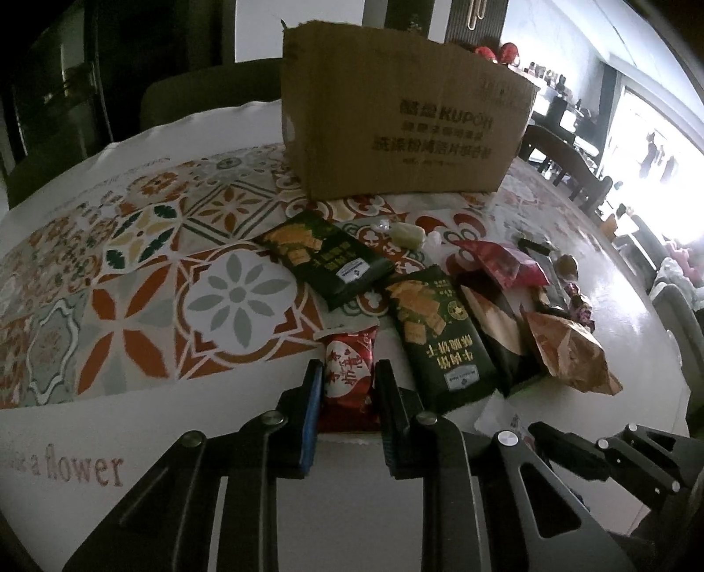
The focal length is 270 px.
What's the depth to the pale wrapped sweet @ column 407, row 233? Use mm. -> roughly 194 mm
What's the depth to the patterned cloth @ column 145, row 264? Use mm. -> roughly 166 mm
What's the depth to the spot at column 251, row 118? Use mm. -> roughly 382 mm
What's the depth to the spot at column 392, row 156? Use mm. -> roughly 202 mm
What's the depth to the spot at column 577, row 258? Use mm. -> roughly 230 mm
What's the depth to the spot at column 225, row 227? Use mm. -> roughly 195 mm
